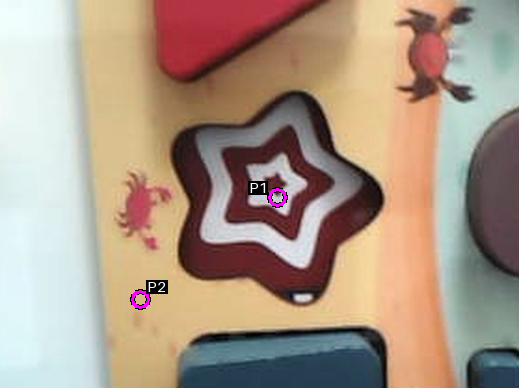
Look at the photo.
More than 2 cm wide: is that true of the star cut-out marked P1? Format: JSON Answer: {"result": true}
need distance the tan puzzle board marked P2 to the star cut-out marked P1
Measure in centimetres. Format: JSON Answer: {"result_cm": 2.9}
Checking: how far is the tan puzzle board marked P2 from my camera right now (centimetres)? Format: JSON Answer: {"result_cm": 14.1}
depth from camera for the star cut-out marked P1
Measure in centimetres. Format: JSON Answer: {"result_cm": 14.2}
